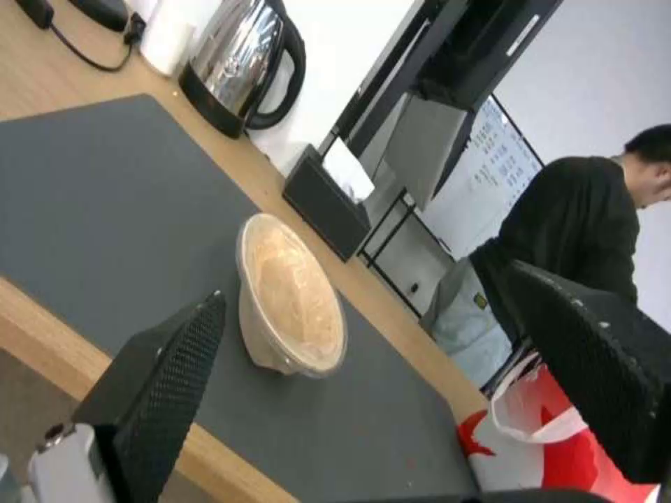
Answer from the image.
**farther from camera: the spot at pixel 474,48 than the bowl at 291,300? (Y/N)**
Y

